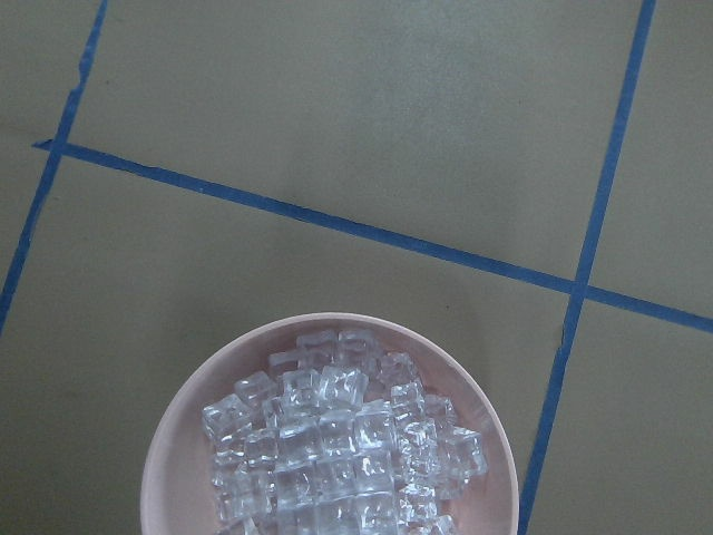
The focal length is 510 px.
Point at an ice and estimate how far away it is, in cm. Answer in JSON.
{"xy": [342, 385], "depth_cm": 31.5}
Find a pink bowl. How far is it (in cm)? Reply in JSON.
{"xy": [176, 490], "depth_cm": 30.2}
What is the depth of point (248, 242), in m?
0.383
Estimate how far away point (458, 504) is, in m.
0.325
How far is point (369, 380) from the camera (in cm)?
32.0
